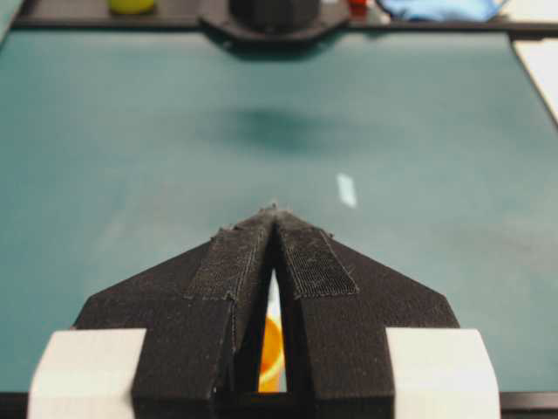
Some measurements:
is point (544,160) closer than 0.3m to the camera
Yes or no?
no
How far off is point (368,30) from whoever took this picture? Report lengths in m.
about 0.802m
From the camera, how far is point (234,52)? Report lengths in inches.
about 29.7in
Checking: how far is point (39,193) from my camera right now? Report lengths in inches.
about 21.0in
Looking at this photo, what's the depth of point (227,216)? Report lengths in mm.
about 512mm
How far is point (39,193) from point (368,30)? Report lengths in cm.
about 51.3cm
